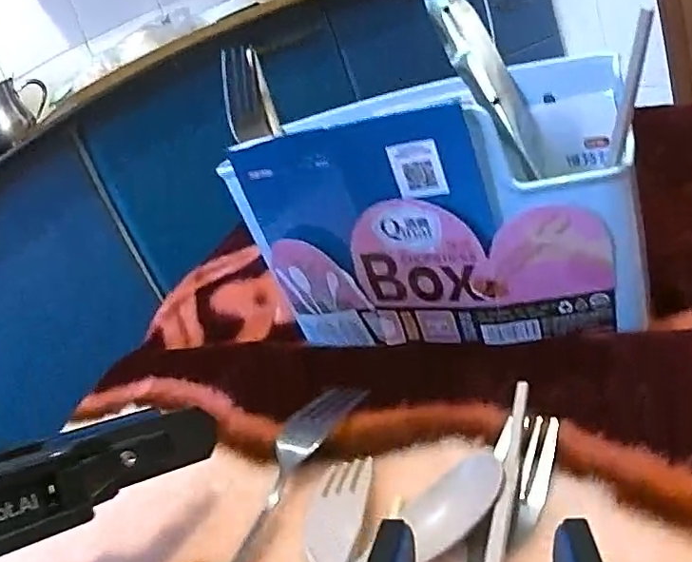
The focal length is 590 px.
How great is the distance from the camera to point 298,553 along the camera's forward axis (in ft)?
0.66

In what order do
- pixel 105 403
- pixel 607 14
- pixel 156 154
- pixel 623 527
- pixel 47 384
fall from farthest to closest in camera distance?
1. pixel 607 14
2. pixel 156 154
3. pixel 47 384
4. pixel 105 403
5. pixel 623 527

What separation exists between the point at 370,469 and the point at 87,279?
643 mm

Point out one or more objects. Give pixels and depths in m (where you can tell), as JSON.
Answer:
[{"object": "long fork", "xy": [275, 490], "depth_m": 0.235}, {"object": "light blue utensil box", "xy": [633, 247], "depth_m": 0.222}, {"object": "straw", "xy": [633, 81]}, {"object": "grey spoon", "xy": [455, 501], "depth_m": 0.180}, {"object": "small fork", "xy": [538, 456], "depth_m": 0.190}]

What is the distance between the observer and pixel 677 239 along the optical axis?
0.28 m

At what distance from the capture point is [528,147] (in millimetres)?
256

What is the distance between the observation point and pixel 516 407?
0.21m

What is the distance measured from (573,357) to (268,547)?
0.15 m

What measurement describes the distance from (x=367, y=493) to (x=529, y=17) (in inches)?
55.94

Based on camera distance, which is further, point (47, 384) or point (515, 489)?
point (47, 384)

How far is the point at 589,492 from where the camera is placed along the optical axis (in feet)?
0.56

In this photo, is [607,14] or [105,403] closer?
[105,403]

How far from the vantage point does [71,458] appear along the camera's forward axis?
0.14 meters

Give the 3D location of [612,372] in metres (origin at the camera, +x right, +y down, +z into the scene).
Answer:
(0.106, 0.035, 0.213)

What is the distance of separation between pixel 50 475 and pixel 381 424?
5.75 inches

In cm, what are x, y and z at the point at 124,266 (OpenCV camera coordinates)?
(-31.2, -3.0, 77.8)

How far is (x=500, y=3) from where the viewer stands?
1.25 m

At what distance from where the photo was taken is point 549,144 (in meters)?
0.26
